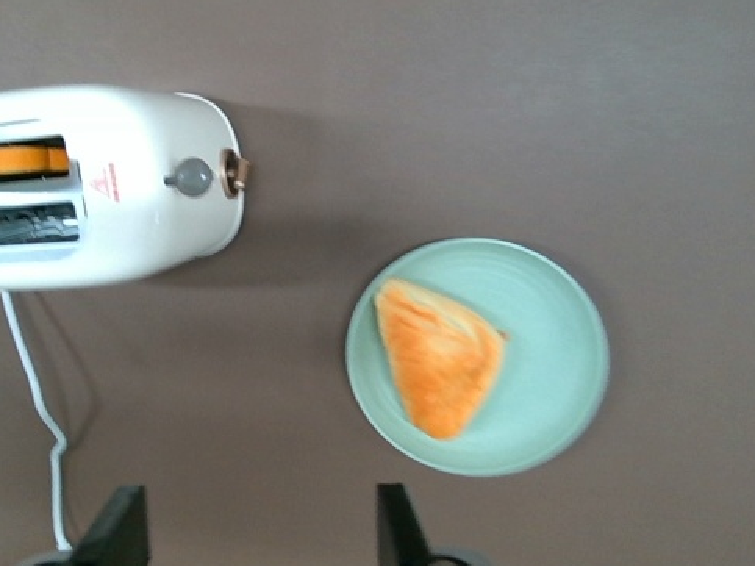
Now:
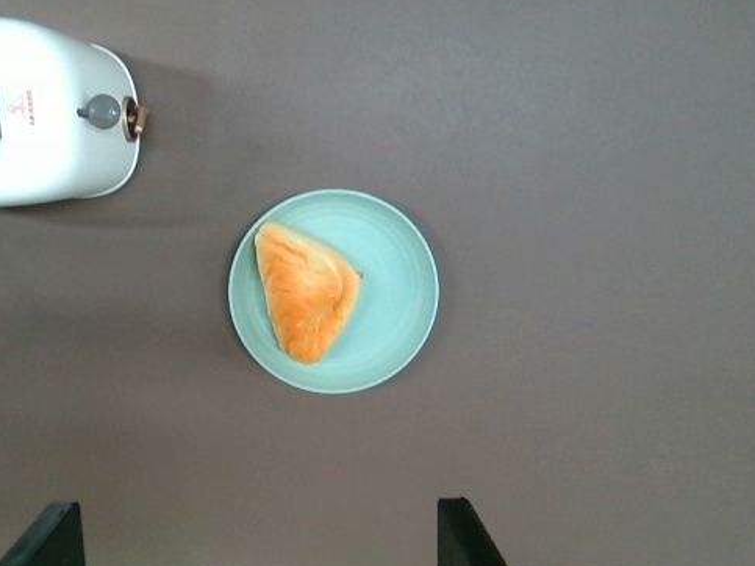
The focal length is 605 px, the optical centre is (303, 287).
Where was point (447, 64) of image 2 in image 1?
[609, 75]
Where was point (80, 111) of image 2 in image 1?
[167, 179]
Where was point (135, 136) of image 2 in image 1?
[236, 192]
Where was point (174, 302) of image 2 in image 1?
[288, 368]
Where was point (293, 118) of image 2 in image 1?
[415, 155]
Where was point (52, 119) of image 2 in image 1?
[137, 192]
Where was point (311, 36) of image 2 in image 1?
[434, 59]
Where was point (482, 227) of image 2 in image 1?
[662, 274]
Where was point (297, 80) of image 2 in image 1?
[419, 111]
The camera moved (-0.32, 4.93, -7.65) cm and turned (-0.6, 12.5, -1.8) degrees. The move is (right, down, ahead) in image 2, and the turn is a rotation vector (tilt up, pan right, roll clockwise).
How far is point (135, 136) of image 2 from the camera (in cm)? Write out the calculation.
Match in image 1: (236, 192)
Lens distortion: small
Without the rotation = (236, 192) rotated by (0.6, -12.5, 1.8) degrees = (100, 176)
Parallax in y = 176 − 136 = 40 px
Pixels from centre = 176 − 287 = -111 px
Depth = (focal length × move down − pixels from centre × move ahead) ÷ parallax = (605 × 4.93 − (-111) × (-7.65)) ÷ 40 = (2982.65 − 849.15) ÷ 40 = 2133.5 ÷ 40 = 53.3 cm
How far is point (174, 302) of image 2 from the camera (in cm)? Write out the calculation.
Match in image 1: (288, 368)
Lens distortion: small
Without the rotation = (288, 368) rotated by (0.6, -12.5, 1.8) degrees = (151, 361)
Parallax in y = 361 − 302 = 59 px
Pixels from centre = 361 − 287 = 74 px
Depth = (focal length × move down − pixels from centre × move ahead) ÷ parallax = (605 × 4.93 − 74 × (-7.65)) ÷ 59 = (2982.65 − (-566.1)) ÷ 59 = 3548.75 ÷ 59 = 60.1 cm
